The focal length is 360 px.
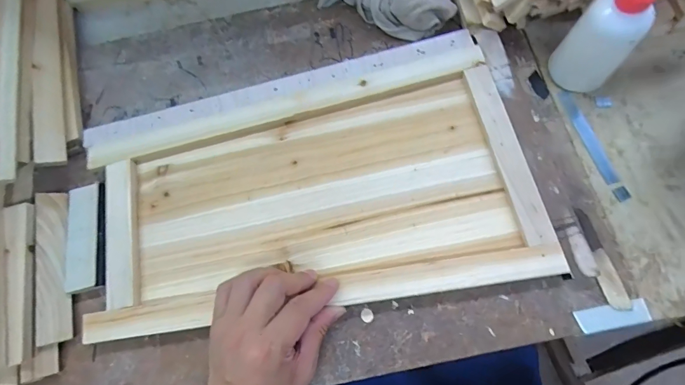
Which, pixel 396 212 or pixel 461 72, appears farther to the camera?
pixel 461 72

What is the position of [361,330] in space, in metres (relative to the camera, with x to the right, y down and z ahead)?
(0.018, 0.131, 0.344)

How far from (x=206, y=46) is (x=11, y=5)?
228 millimetres

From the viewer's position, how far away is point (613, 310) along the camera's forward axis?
0.331 meters

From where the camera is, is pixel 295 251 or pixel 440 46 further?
pixel 440 46

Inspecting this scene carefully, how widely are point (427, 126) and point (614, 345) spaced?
0.847 metres

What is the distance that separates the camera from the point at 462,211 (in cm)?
36.7

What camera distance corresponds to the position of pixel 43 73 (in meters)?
0.427

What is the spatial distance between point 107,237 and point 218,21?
297 mm

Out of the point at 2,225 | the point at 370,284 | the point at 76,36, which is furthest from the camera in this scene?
the point at 76,36

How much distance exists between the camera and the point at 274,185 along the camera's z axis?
1.265 ft

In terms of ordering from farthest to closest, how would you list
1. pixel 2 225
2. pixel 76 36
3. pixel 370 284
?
pixel 76 36 → pixel 2 225 → pixel 370 284

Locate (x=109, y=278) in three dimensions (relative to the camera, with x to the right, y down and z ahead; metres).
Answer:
(-0.232, 0.086, 0.362)

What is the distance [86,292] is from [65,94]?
0.769ft

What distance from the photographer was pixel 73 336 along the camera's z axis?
359mm

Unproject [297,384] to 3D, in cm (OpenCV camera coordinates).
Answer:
(-3.6, 15.6, 29.6)

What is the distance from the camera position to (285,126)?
408mm

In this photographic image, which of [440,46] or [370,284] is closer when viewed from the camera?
[370,284]

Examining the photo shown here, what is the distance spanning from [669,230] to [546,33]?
0.254m

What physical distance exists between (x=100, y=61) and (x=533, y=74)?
21.26 inches

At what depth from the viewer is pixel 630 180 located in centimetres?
37.8

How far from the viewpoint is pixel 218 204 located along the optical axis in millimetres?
383

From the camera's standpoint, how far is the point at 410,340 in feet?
1.106
